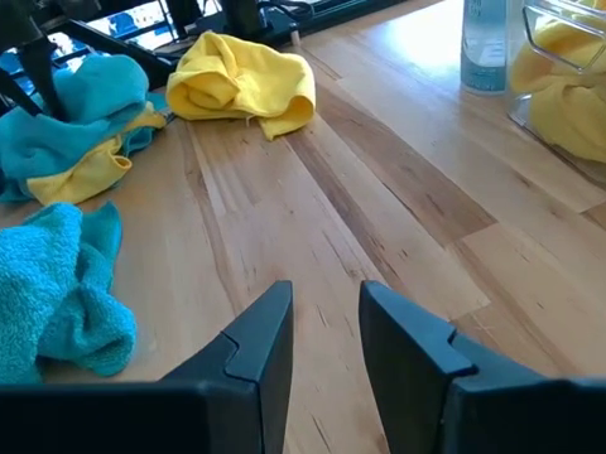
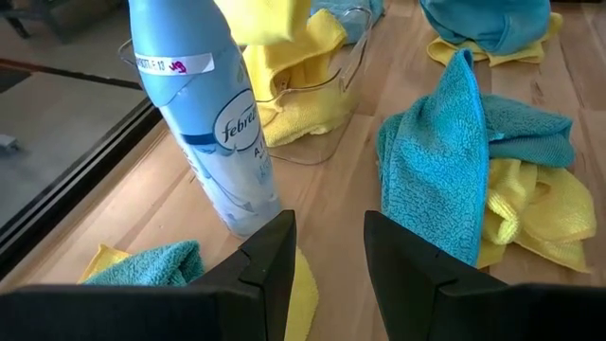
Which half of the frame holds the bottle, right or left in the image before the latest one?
right
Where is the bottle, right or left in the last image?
left
